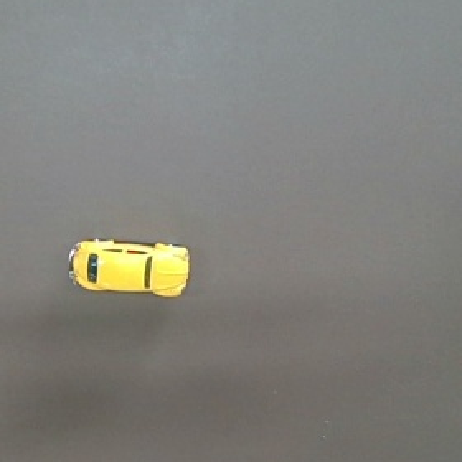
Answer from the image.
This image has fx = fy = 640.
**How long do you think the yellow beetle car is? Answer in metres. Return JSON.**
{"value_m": 0.110}

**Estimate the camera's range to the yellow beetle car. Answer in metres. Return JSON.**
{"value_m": 0.569}

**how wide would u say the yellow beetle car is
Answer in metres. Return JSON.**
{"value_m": 0.045}

